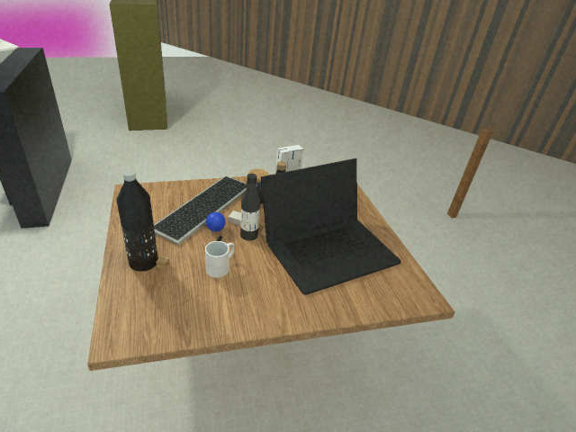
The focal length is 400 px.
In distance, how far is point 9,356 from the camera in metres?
1.571

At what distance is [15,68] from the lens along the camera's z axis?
2.044 metres

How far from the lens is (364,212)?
1.505 m

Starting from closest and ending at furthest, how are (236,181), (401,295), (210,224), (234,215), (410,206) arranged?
(401,295)
(210,224)
(234,215)
(236,181)
(410,206)

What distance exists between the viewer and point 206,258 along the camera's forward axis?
3.722 feet

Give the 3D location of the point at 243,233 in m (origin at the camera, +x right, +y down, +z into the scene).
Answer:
(-0.147, 0.058, 1.300)

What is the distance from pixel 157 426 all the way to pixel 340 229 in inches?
38.72

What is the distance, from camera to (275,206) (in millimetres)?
1271

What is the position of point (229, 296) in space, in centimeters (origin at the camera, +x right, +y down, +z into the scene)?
(-16.6, 22.7, 110.6)

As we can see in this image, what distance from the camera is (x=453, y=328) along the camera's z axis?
6.422ft

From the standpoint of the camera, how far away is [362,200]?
61.97 inches

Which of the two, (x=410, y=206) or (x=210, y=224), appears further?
(x=410, y=206)

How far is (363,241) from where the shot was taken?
4.410ft

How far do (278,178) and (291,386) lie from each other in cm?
89.2

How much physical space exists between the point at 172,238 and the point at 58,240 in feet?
4.267

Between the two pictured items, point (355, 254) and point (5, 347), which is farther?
point (5, 347)

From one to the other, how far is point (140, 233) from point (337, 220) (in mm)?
672
